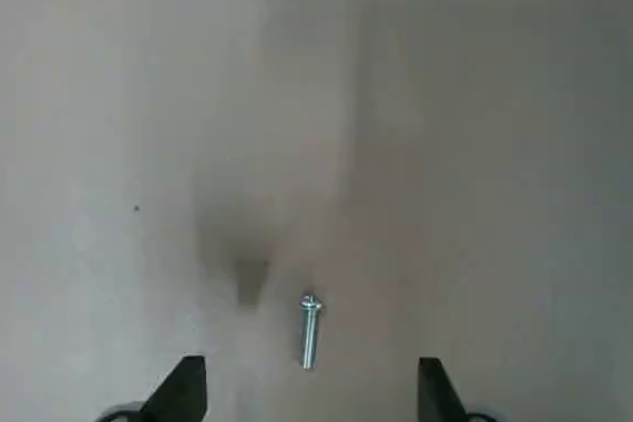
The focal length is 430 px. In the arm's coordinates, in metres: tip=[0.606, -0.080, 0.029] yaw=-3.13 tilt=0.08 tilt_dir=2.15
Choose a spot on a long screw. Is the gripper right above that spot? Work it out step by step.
Long screw: pixel (309, 332)
Where the gripper would land: (315, 333)
Offset right in the picture ~ -0.002 m
Offset up in the picture ~ 0.000 m
Picture right, in the arm's axes = (cos(yaw), sin(yaw)) = (cos(-3.13), sin(-3.13)) = (-1.000, -0.012)
Picture up, in the arm's axes = (-sin(yaw), cos(yaw)) = (0.012, -1.000)
Move = offset right * picture right + offset up * picture up = -0.002 * (-1.000, -0.012) + 0.000 * (0.012, -1.000) = (0.002, 0.000) m
New position = tip + move = (0.606, -0.080) + (0.002, 0.000) = (0.608, -0.080) m
Distance to move = sqrt(0.002**2 + 0.000**2) = 0.002 m
Lined up (within 0.02 m)? 0.002 < 0.02, so yes
